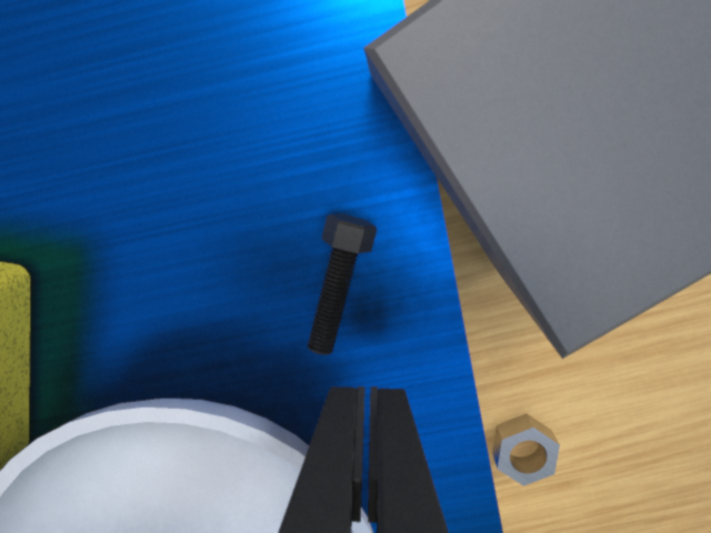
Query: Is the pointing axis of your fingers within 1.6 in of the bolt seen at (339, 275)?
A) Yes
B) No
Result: A
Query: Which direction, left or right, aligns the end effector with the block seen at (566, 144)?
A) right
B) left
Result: A
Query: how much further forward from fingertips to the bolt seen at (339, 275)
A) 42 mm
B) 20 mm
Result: B
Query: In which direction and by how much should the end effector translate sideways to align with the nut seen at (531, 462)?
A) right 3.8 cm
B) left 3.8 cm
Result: A
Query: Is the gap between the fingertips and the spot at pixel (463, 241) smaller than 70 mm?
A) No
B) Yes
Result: B
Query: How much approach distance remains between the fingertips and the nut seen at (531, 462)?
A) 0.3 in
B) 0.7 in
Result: B
